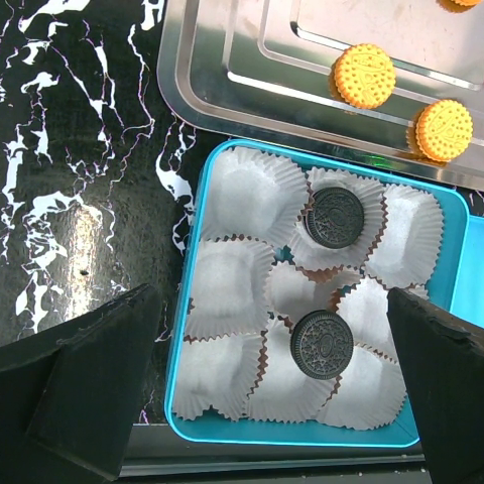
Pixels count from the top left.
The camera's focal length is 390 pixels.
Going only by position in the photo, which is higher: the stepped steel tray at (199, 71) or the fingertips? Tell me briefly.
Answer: The stepped steel tray at (199, 71) is higher in the photo.
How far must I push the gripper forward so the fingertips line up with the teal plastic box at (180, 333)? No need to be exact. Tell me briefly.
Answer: About 1 in along the axis.
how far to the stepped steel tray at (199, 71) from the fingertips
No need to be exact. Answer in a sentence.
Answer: The stepped steel tray at (199, 71) is 8 in away.
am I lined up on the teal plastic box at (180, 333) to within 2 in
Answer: no
